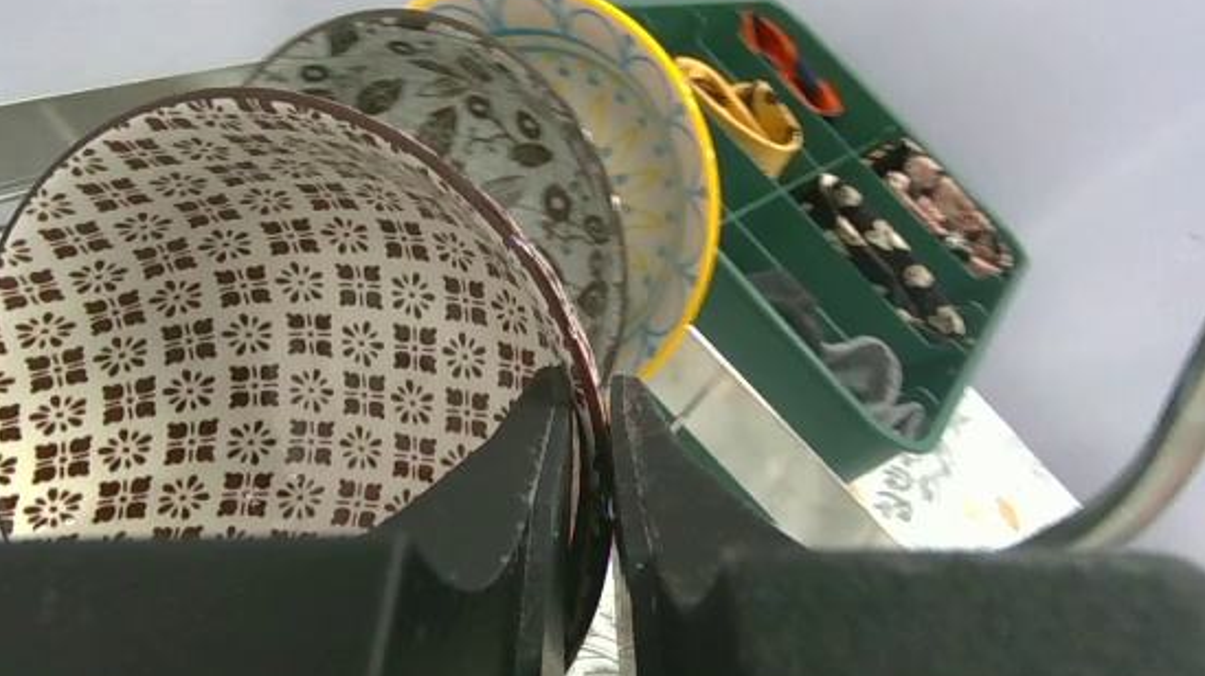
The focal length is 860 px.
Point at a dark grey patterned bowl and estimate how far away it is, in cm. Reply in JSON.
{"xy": [420, 71], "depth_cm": 22.4}
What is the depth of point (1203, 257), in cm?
51.3
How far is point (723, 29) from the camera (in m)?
0.51
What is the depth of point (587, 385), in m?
0.13
